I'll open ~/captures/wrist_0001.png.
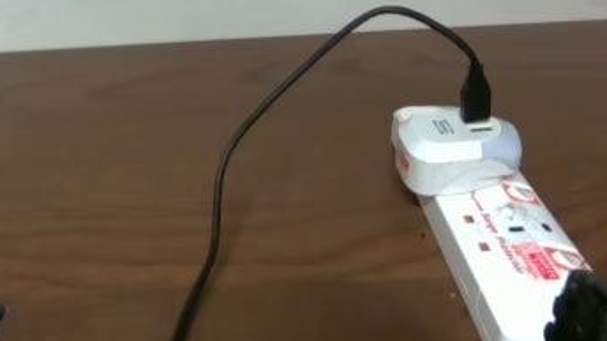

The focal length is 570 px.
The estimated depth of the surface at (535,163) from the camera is 42.0cm.
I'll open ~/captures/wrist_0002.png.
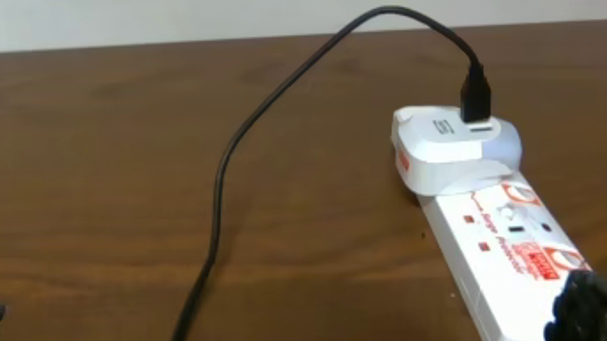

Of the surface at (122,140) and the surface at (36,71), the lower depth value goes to the surface at (122,140).
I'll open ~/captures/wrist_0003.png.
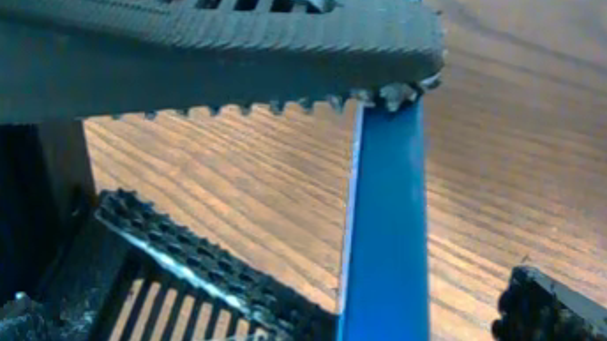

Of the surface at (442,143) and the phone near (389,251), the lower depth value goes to the phone near (389,251).
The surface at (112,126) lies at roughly 43.7cm from the camera.
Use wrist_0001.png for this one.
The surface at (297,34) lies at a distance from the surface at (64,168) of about 29.9cm.
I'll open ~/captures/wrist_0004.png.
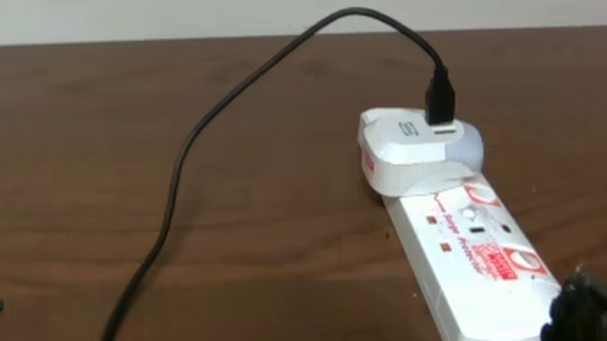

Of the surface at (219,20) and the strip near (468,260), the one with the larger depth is the surface at (219,20).
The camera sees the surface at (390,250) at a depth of 35.1cm.
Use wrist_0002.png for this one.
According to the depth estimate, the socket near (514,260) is 30.4cm from the camera.
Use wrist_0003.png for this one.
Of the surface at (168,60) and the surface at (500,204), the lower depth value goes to the surface at (168,60).
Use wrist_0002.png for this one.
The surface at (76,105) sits 49.0cm from the camera.
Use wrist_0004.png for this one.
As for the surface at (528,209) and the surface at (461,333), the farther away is the surface at (528,209).
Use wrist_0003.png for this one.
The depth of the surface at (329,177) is 34.5cm.
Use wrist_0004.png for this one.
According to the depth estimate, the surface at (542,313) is 28.9cm from the camera.
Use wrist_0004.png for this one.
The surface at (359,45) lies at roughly 59.4cm from the camera.
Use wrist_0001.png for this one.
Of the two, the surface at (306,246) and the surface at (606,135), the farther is the surface at (606,135).
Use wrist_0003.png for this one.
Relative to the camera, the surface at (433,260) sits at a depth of 30.3cm.
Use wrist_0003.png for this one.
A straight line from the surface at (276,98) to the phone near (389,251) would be 2.3cm long.
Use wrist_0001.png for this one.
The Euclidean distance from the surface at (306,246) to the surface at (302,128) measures 13.6cm.
